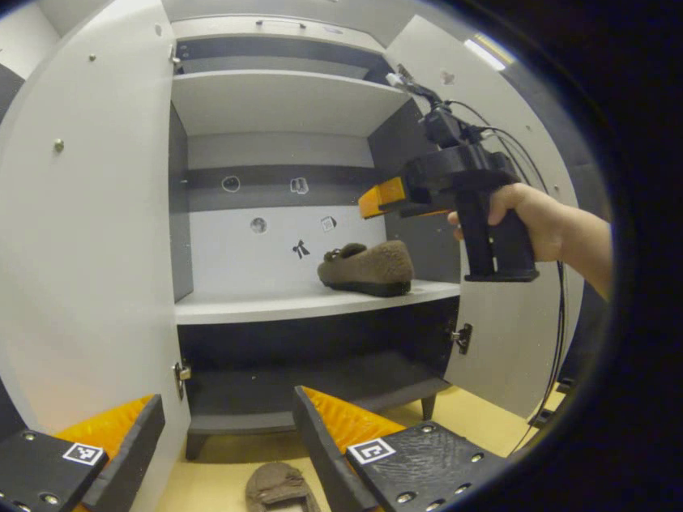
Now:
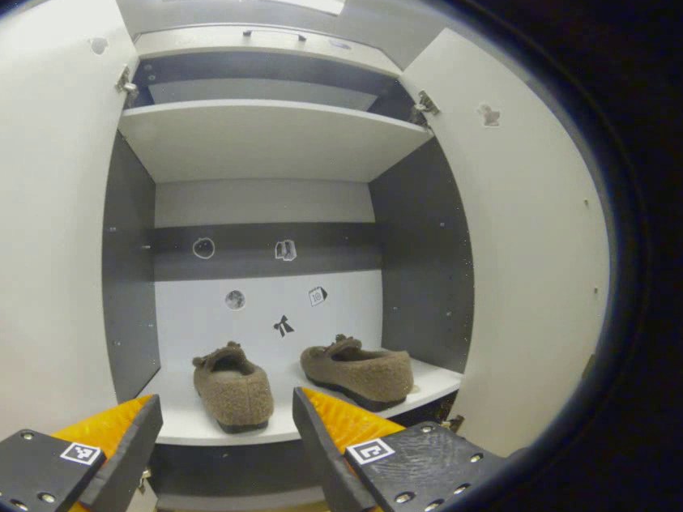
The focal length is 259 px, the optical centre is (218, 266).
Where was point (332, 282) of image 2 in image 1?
[340, 213]
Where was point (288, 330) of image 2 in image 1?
[304, 252]
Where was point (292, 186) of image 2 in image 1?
[302, 138]
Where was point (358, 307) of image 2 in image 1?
[364, 234]
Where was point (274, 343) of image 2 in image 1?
[293, 263]
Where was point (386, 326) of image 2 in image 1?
hidden
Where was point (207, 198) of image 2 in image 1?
[234, 147]
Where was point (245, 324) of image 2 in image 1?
[268, 246]
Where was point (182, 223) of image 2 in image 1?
[212, 165]
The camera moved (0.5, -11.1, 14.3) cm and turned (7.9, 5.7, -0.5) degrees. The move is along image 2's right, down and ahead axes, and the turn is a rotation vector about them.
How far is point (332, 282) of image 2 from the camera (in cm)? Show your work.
In image 1: (340, 213)
Lens distortion: too large to triangulate
Depth by eye ~ 54.9 cm
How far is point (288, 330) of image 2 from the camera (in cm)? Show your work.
In image 1: (304, 252)
Lens distortion: too large to triangulate
Depth by eye ~ 54.4 cm
